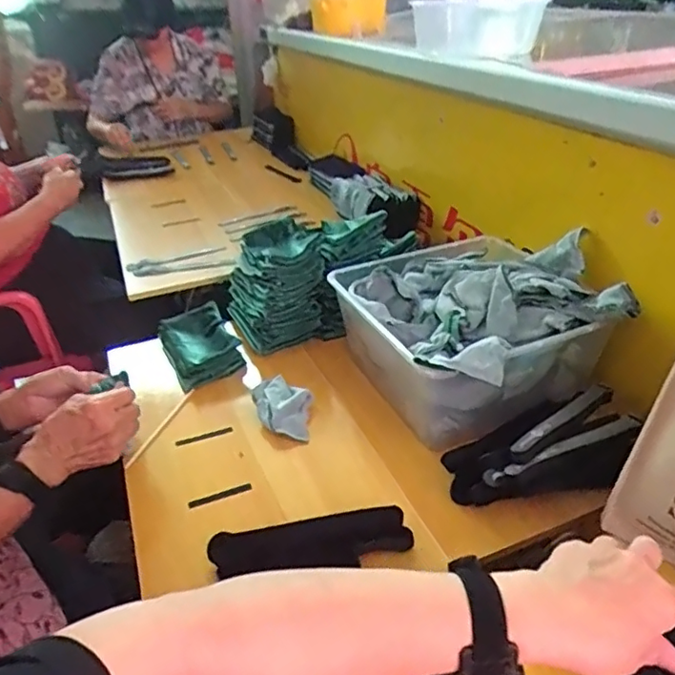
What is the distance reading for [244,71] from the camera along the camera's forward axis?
262.2cm

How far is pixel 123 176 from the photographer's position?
175.9 cm

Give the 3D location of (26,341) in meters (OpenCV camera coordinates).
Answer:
(-0.714, 0.010, 1.329)

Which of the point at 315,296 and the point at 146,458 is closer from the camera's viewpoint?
the point at 146,458

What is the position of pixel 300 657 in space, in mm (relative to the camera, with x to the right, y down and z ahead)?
(-19, 170, 307)

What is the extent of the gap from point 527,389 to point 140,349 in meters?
0.671

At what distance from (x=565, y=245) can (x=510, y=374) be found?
0.215 meters

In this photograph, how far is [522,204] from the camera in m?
1.399

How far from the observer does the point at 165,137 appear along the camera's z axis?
2264mm

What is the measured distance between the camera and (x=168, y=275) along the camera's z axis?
1140mm

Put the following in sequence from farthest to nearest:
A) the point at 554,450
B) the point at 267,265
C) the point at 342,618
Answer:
1. the point at 267,265
2. the point at 554,450
3. the point at 342,618

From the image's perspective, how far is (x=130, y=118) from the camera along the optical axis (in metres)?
2.165

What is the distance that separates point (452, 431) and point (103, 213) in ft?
4.141

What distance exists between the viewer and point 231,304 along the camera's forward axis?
40.28 inches

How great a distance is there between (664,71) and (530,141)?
375 mm

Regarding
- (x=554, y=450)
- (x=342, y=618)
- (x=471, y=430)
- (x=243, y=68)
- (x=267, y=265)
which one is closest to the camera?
(x=342, y=618)

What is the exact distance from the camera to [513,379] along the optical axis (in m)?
0.704

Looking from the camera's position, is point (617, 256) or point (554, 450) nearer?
point (554, 450)

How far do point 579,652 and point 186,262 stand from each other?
1.019 m

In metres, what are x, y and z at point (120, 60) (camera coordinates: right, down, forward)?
(-0.723, -0.923, 1.930)

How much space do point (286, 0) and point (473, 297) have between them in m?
1.389

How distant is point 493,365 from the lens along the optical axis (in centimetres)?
63.9

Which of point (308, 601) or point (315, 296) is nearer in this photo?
point (308, 601)
